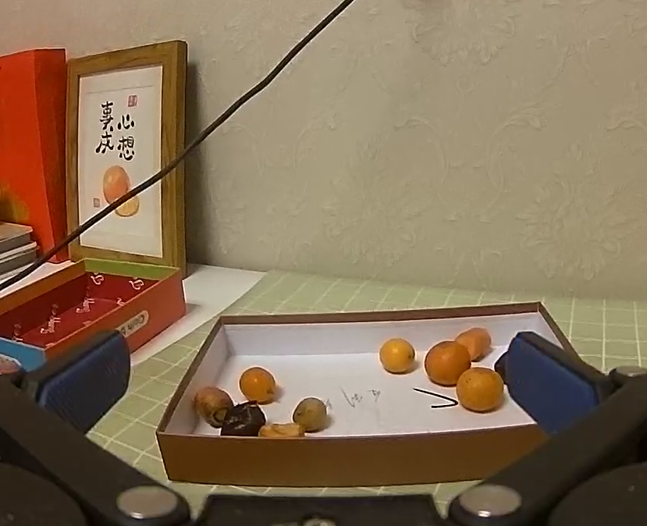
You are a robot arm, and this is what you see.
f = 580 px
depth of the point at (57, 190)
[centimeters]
91.6 centimetres
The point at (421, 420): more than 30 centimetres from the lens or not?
yes
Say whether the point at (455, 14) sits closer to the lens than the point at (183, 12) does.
yes
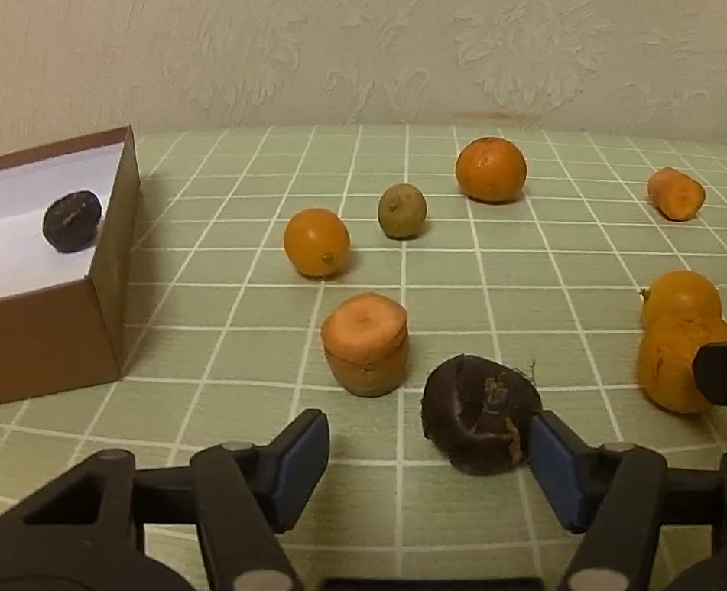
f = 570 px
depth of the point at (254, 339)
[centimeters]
23.4 centimetres
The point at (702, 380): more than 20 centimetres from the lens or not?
no
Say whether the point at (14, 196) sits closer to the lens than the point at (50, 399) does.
no
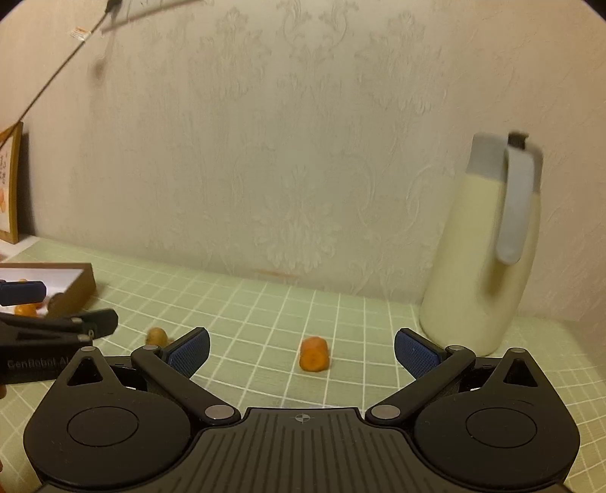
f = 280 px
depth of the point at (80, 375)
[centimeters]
6.2 centimetres
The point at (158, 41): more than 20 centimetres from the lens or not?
yes
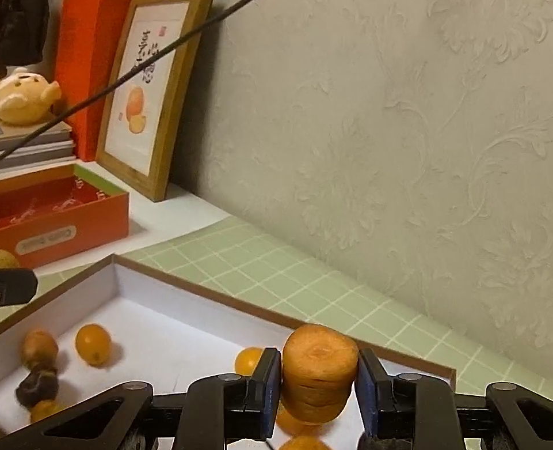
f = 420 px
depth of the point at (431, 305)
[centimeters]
46.7 centimetres
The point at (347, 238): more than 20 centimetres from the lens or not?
yes
